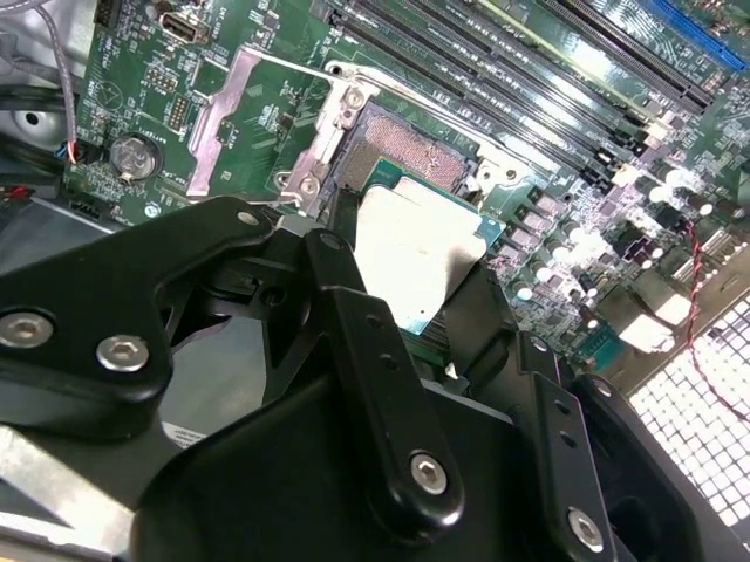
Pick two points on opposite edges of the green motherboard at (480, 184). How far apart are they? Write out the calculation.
Physical size ≈ 33.2 cm
Edges: (66, 184), (742, 184)
Size in pixels = 742 - 66 = 676 px
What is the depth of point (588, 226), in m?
0.24
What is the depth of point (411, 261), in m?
0.15
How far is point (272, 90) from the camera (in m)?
0.20
